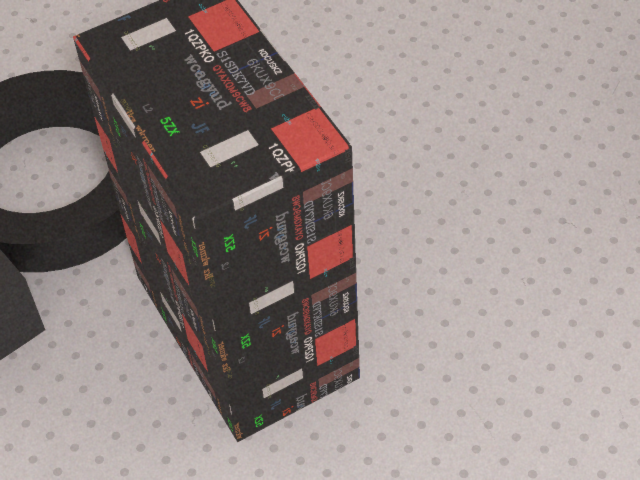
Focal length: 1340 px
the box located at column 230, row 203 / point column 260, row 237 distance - 1.1 in
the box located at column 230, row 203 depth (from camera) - 18.5 in
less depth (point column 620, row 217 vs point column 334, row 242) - point column 334, row 242
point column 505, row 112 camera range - 27.9 in
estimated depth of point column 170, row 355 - 24.8 in
